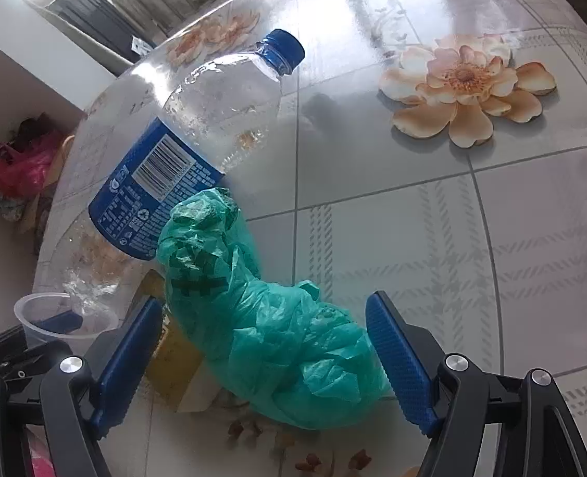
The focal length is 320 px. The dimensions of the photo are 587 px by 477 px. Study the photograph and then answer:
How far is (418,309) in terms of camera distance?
137 mm

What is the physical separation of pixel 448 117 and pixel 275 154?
0.380ft

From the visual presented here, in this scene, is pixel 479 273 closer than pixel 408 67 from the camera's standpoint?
Yes

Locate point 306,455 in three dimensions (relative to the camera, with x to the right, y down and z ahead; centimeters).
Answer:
(0.8, 10.7, 13.1)

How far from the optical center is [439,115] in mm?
163

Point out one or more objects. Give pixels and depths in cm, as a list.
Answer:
- table [518, 251]: 12.1 cm

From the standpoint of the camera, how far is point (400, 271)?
147 mm

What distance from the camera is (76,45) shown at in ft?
3.007

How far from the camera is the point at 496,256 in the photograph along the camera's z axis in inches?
4.96

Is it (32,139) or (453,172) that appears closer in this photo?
(453,172)

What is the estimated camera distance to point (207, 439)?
0.156m

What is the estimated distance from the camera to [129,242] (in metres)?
0.182

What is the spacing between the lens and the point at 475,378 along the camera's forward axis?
0.068 metres

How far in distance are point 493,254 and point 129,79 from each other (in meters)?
0.559

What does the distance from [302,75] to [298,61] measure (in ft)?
0.125

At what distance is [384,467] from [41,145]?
4.499ft

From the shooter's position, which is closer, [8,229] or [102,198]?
[102,198]

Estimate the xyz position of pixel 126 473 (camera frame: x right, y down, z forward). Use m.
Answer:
(-0.120, 0.182, 0.168)
